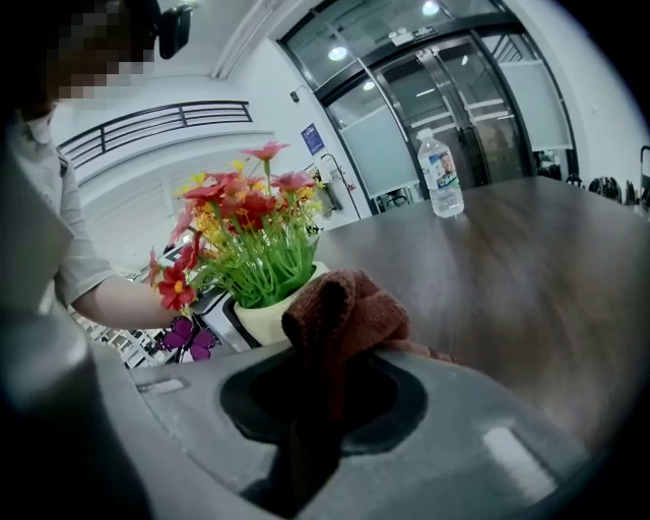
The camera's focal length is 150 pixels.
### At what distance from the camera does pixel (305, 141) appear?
Looks like 2099 millimetres.

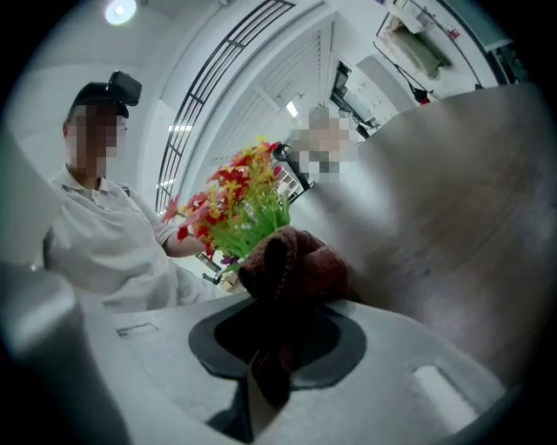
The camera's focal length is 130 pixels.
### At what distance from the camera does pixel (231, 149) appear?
Looks like 3216 millimetres.

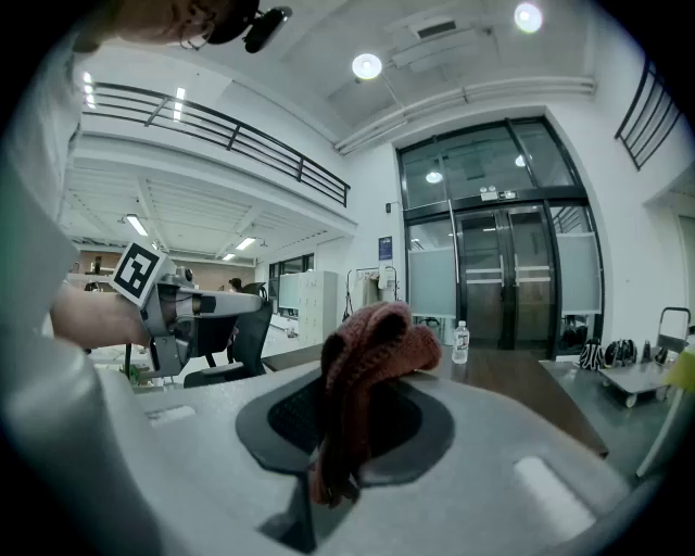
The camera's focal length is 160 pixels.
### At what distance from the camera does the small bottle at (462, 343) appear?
Looks like 628 millimetres.

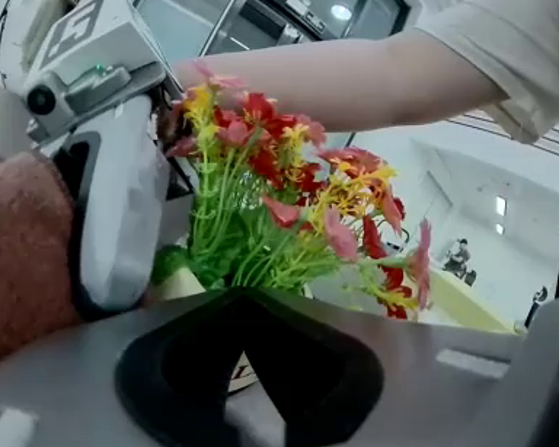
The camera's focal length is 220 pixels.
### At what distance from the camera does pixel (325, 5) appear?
Looks like 2122 millimetres.

